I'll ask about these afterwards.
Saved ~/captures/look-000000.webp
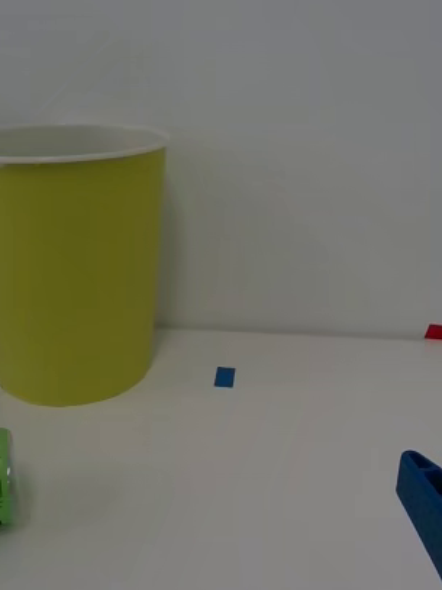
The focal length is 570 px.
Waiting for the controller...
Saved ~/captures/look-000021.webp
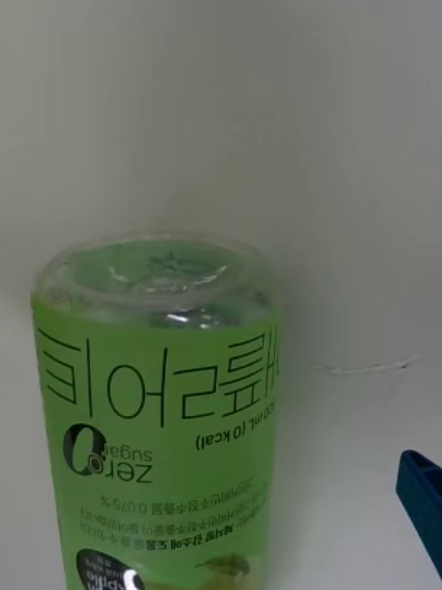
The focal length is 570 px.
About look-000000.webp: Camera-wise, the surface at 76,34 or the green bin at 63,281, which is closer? the green bin at 63,281
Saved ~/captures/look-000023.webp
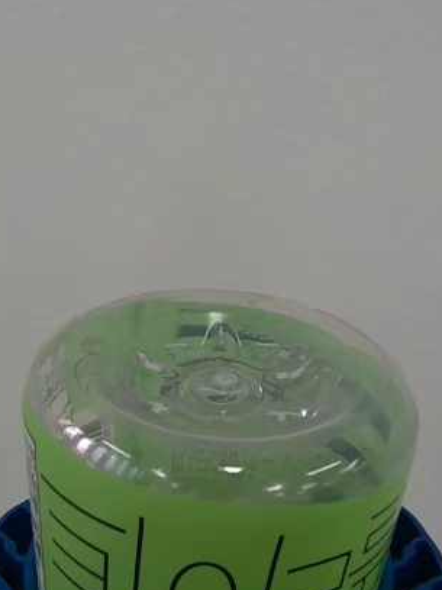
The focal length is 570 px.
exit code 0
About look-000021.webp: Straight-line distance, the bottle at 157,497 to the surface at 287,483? 6.9 cm
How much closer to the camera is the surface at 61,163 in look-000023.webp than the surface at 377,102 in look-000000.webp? 39.1 cm
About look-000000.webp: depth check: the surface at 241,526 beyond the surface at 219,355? no
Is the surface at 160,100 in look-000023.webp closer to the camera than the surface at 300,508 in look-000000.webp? yes
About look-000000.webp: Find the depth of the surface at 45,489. 41.5 cm
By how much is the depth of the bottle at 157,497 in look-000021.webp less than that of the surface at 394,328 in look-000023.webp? 6.2 cm
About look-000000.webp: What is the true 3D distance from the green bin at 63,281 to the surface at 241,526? 23.2 cm
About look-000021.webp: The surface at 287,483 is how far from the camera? 18.8 cm
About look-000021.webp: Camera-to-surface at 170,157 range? 16.3 cm
